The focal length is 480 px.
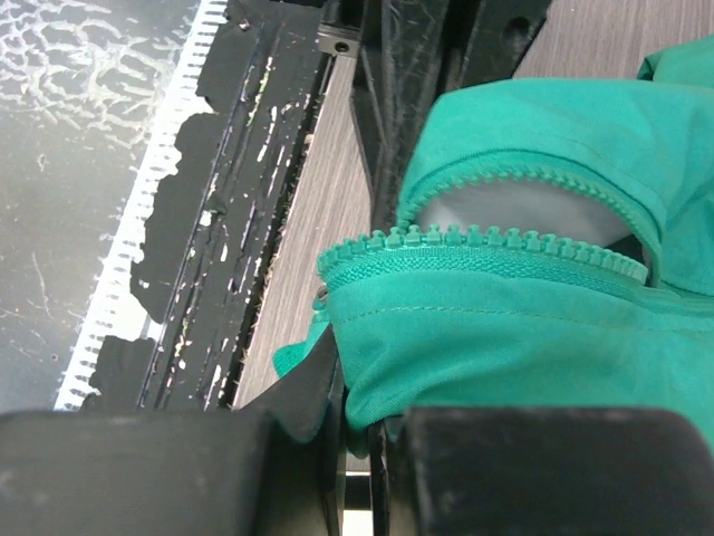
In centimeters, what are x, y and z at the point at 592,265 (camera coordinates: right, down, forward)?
(4.4, -0.1, 8.9)

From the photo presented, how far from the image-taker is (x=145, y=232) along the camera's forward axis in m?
0.387

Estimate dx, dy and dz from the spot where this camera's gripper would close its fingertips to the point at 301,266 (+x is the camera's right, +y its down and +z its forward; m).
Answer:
(-0.041, -0.021, 0.213)

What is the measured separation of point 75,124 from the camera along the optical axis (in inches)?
16.73

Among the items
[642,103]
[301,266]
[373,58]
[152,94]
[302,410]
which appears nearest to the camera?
[302,410]

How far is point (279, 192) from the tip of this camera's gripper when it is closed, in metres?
0.252

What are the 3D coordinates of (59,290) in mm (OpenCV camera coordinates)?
(-238, 18, 387)

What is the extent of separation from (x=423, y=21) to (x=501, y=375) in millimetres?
103

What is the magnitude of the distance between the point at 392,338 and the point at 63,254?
1.309 ft

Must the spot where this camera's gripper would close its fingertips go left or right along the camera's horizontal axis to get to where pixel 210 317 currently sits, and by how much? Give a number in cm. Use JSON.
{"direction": "left", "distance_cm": 11.0}

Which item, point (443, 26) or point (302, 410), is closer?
point (302, 410)

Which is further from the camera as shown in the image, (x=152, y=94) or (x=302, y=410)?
(x=152, y=94)

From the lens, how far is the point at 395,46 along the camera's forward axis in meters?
0.139

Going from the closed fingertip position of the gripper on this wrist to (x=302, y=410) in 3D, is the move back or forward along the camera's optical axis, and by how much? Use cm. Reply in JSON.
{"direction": "back", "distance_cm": 6.9}

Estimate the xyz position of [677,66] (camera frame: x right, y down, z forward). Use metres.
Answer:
(0.201, -0.126, 0.297)

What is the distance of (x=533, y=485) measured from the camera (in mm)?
31

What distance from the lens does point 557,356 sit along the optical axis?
8.5 centimetres

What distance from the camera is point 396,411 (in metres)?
0.079

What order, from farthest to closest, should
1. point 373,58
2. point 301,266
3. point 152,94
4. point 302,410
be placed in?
point 152,94 → point 301,266 → point 373,58 → point 302,410

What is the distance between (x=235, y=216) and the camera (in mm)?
381

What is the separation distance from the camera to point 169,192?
1.290 feet

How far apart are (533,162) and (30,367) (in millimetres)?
406

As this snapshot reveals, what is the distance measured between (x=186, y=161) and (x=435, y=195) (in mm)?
324

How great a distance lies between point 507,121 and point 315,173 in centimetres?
27.0

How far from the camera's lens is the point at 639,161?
0.430 feet

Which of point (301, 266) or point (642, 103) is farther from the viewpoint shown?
point (301, 266)
